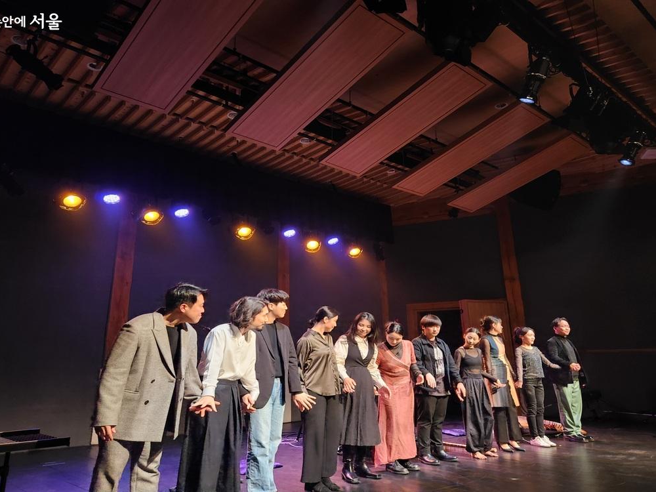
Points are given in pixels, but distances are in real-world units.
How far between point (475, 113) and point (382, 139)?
1.50m

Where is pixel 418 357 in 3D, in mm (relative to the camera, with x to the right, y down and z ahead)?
(906, 1109, 4659)

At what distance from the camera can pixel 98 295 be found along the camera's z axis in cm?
591

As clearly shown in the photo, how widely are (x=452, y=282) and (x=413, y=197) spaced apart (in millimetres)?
1719

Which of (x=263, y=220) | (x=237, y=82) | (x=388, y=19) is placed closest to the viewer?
(x=388, y=19)

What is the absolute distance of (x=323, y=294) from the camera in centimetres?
818

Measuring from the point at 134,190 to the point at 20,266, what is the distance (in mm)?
1538

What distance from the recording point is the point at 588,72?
16.2 feet

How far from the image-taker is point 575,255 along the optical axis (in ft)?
25.7

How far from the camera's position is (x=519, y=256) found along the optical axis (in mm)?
8252

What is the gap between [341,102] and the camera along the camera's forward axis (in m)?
5.76

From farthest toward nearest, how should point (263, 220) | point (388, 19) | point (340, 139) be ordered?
point (263, 220)
point (340, 139)
point (388, 19)

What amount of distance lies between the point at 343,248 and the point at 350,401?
4913 millimetres

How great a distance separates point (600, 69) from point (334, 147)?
3.00 meters

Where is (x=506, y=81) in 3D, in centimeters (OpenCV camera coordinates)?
(212, -196, 556)

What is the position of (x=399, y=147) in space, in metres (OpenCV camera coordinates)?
(0.89, -1.22, 5.77)

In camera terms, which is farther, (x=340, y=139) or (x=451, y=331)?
(x=451, y=331)

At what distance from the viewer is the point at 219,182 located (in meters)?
6.56

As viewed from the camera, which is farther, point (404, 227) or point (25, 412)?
point (404, 227)

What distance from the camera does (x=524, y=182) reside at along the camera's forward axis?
7.15 meters

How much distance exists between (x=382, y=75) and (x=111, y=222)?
3.94m

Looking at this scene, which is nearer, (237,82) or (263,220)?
(237,82)

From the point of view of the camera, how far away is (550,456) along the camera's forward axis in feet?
15.0
